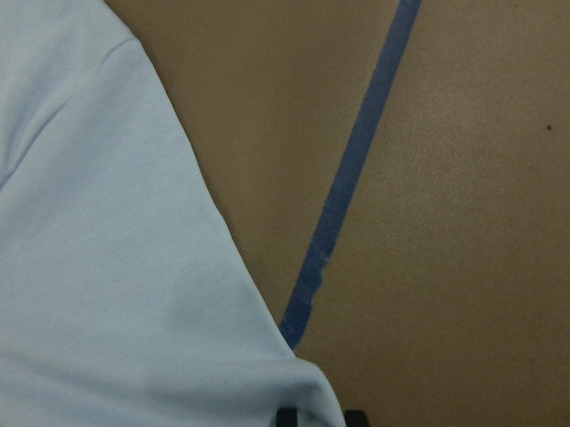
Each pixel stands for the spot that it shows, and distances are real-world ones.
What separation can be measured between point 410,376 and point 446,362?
1.5cm

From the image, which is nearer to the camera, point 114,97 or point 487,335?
point 487,335

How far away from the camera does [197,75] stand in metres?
0.199

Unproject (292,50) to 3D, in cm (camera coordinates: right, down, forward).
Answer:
(0.3, -7.9, 20.0)

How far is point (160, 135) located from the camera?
0.625 feet

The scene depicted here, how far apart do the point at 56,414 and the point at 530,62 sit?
0.253 meters

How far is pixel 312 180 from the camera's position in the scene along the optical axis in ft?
0.595

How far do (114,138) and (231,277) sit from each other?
8.4 cm

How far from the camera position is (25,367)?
16.7 centimetres

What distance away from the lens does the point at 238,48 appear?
20.2cm

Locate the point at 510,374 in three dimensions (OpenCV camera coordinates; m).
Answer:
(0.085, 0.061, 0.155)

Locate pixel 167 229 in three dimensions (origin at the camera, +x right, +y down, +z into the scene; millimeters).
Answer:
(-52, 7, 180)

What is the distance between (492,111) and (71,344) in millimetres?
206

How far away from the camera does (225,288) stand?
6.74 inches

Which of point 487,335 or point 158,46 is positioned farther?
point 158,46

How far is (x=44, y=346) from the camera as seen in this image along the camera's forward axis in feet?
0.554

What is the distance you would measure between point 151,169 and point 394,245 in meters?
0.112

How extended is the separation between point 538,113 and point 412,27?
70 mm

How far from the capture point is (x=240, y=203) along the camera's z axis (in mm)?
181

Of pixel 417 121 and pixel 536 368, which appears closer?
pixel 536 368

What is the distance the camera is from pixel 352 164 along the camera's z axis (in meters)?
0.182
